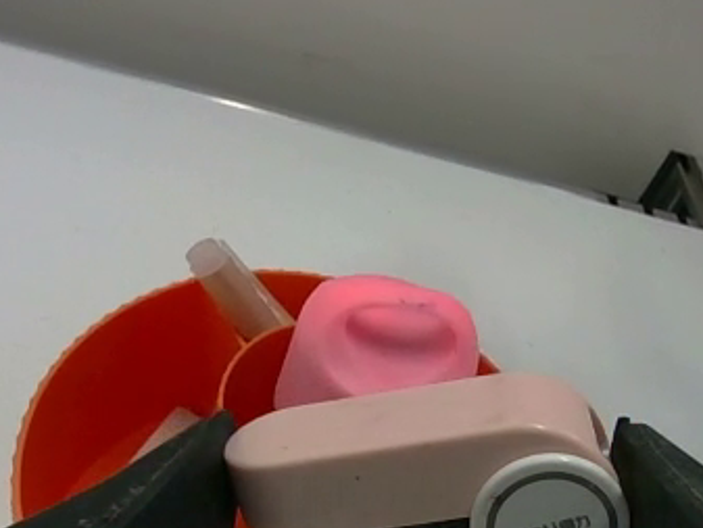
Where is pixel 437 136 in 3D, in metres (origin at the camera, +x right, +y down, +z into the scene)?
(0.062, -0.090, 0.588)

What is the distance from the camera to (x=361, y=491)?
128mm

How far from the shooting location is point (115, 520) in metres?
0.100

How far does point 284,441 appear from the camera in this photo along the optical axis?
0.441 feet

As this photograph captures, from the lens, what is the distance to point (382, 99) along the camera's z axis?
1.869 feet

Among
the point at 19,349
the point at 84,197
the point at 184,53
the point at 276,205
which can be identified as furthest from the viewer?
the point at 184,53

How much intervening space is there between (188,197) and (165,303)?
7.50 inches

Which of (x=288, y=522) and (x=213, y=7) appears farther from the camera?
(x=213, y=7)

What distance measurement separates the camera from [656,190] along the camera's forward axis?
2.005ft

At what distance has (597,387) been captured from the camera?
408 mm

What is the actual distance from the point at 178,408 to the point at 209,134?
0.236 meters

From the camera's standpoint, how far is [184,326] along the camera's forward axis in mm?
256

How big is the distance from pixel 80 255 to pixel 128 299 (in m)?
0.032

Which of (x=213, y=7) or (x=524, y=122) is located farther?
(x=524, y=122)

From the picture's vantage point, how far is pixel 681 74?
55.1 centimetres

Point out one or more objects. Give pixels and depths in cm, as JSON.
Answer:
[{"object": "small pink-and-white mini stapler", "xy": [411, 447], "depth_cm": 12.5}, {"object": "round orange cup", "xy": [80, 426], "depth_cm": 24.0}]

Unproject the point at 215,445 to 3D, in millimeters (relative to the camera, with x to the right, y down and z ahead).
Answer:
(-23, 31, 139)
